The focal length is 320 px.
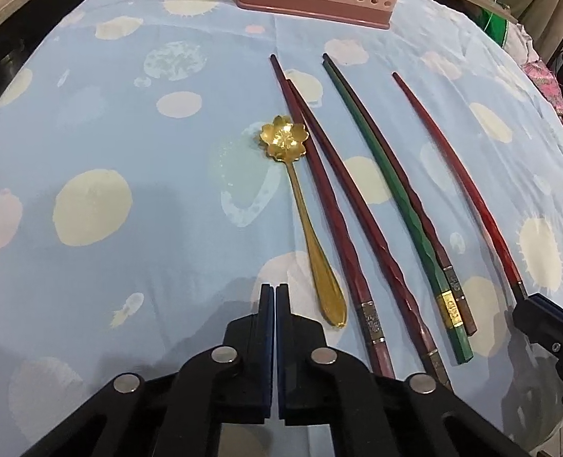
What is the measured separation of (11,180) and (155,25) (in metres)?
0.189

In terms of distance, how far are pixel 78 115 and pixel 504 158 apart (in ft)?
1.092

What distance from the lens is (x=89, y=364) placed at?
0.354 feet

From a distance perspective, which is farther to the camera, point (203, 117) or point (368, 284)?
point (203, 117)

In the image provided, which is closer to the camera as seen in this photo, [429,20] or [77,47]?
[77,47]

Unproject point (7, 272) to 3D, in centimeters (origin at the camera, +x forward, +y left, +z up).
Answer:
(11.6, 14.0, -2.5)

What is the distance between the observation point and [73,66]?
19.2 centimetres

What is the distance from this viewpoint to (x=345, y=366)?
0.074 m

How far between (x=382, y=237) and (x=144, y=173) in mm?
131

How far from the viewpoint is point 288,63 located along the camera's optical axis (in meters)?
0.225

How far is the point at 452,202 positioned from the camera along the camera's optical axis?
0.181 metres

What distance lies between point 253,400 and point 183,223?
99 mm

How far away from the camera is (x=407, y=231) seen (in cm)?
16.7

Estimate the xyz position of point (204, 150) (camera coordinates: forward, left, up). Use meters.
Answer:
(0.170, 0.044, 0.044)

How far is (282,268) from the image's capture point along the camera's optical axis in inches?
5.72

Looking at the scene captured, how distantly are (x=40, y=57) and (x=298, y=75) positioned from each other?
0.243 metres

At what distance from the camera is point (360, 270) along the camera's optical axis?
15.0cm

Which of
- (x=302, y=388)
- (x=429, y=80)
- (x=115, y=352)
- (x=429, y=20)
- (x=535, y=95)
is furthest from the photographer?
(x=429, y=20)

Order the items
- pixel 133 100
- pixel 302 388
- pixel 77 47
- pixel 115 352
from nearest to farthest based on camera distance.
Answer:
1. pixel 302 388
2. pixel 115 352
3. pixel 133 100
4. pixel 77 47

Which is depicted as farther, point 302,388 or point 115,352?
point 115,352

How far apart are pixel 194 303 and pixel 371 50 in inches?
10.59

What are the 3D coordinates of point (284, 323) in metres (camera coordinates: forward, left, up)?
(0.097, -0.001, -0.030)

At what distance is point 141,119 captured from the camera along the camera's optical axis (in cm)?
17.5
